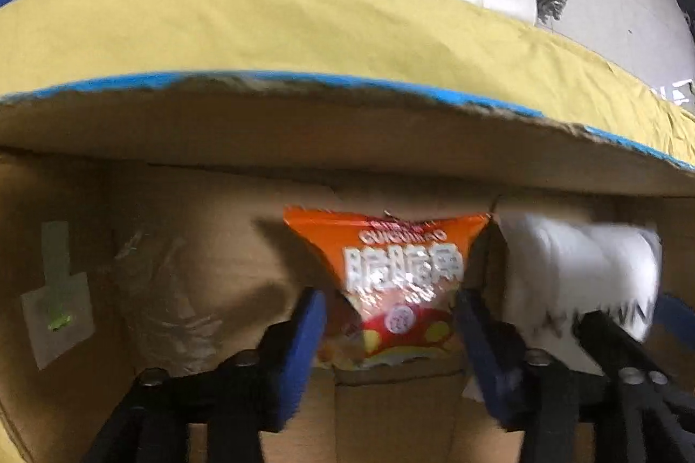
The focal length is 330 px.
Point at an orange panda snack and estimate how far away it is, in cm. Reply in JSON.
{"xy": [400, 273], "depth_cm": 11.7}
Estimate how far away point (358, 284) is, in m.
0.112
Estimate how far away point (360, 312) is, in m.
0.111
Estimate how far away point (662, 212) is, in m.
0.164
